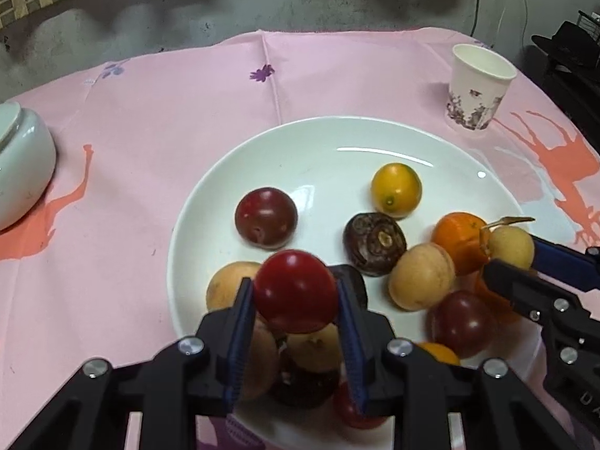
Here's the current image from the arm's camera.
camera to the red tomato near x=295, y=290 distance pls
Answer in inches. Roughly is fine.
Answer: I'd estimate 4 in.
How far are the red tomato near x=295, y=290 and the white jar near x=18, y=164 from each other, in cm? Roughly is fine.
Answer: Best guess: 28 cm.
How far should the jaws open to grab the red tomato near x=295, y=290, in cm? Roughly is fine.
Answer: The red tomato near x=295, y=290: about 3 cm.
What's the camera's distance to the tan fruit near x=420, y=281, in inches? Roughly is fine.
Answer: 7 in.
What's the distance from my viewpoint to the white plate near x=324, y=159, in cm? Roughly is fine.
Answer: The white plate near x=324, y=159 sits about 26 cm away.
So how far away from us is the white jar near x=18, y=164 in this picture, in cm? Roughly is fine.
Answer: Around 21 cm.
